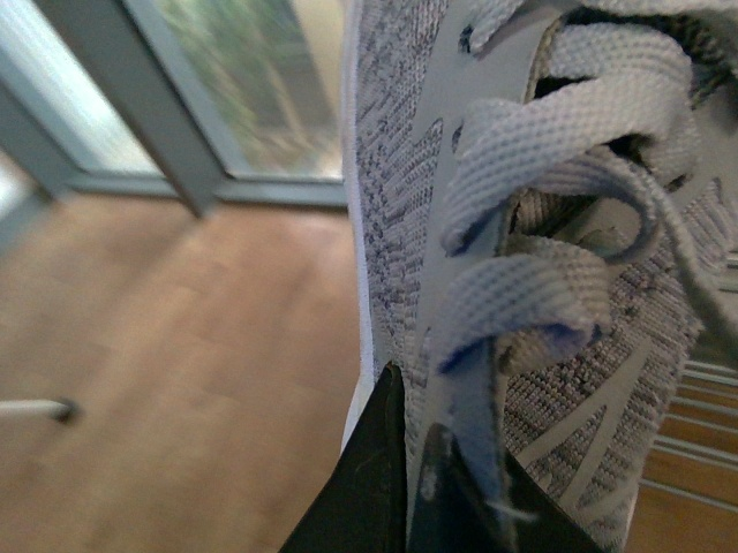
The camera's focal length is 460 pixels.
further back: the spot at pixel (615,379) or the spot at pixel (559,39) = The spot at pixel (615,379).
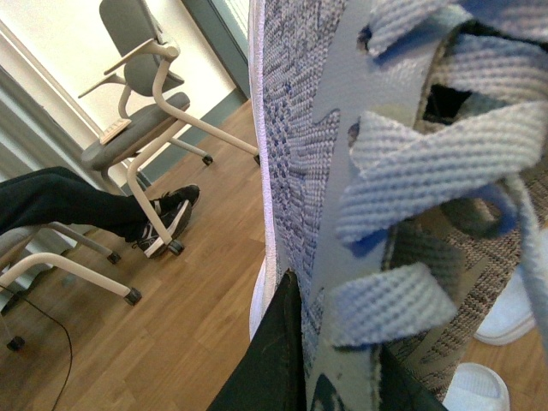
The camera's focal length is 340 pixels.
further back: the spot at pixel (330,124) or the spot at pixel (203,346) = The spot at pixel (203,346).
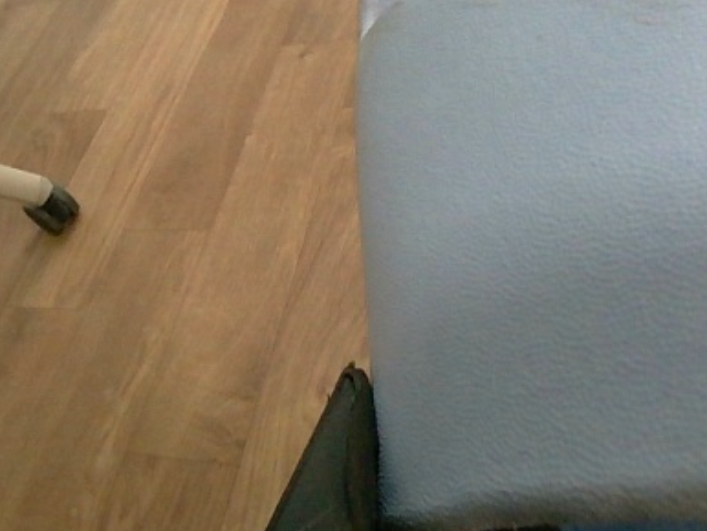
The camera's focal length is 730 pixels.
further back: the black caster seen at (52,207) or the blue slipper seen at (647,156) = The black caster.
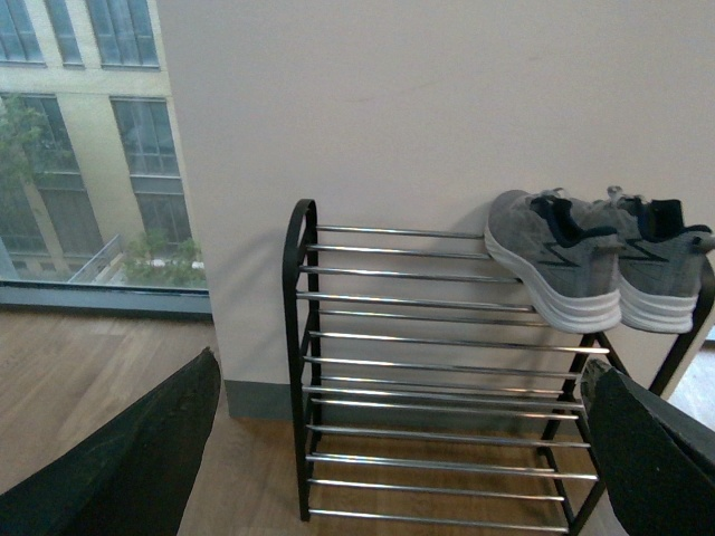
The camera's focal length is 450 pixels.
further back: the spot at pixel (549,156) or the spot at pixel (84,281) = The spot at pixel (84,281).
